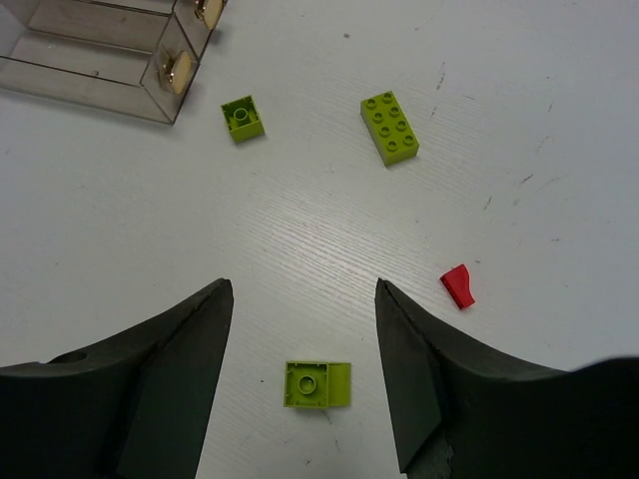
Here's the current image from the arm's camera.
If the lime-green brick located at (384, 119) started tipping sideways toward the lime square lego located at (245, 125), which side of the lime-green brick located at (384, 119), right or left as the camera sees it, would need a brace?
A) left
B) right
A)
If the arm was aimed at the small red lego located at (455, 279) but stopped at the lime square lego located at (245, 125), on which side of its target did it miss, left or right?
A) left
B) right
A)
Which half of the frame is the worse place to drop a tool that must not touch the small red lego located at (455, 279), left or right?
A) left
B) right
B)
